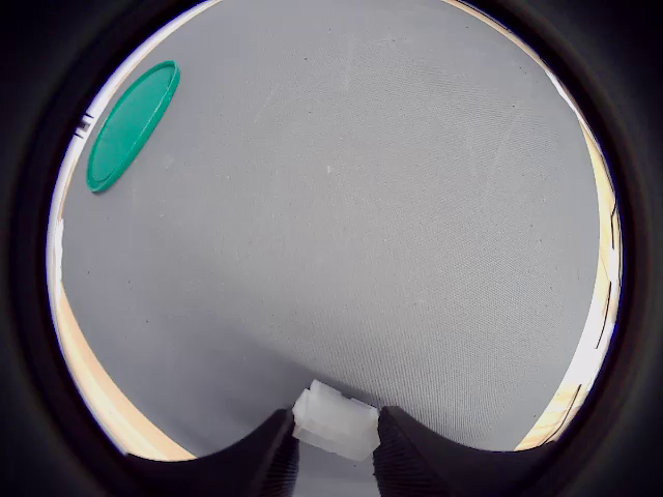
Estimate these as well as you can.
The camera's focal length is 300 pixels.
Question: Check whether the distance from the camera to the surface at (131, 142) exceeds 200 mm. (Y/N)
Answer: N

Question: Check whether the distance from the camera to the surface at (322, 292) exceeds 100 mm. (Y/N)
Answer: N

Question: Check whether the distance from the camera to the surface at (275, 179) exceeds 200 mm. (Y/N)
Answer: N

Question: Check whether the distance from the camera to the surface at (274, 361) exceeds 50 mm. (Y/N)
Answer: Y

Question: Check whether the distance from the camera to the surface at (246, 157) exceeds 35 mm. (Y/N)
Answer: Y

Question: From the camera, how far is the surface at (447, 103)? A rough figure will do. Tell me briefly.
Answer: Roughly 86 mm from the viewpoint.

